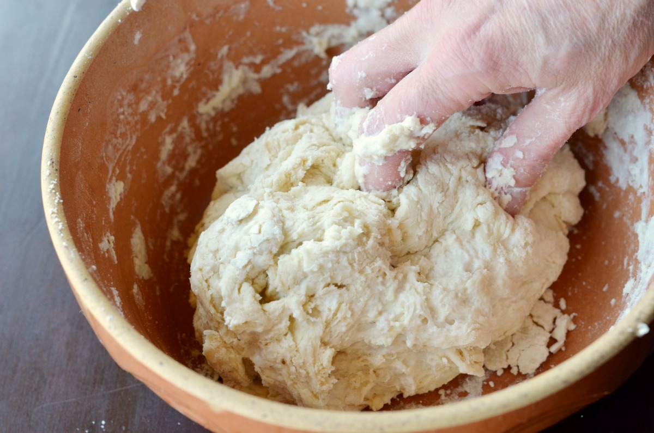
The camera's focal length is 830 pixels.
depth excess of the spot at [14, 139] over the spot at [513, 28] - 127 millimetres.
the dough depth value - 356 millimetres.
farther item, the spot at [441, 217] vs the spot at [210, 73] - The spot at [210, 73].
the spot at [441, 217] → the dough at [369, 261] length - 44 millimetres.
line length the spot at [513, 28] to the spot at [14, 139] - 276 millimetres.
